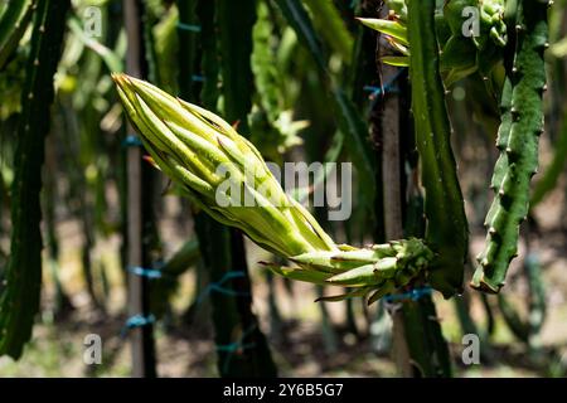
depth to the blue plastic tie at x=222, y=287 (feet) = 6.0
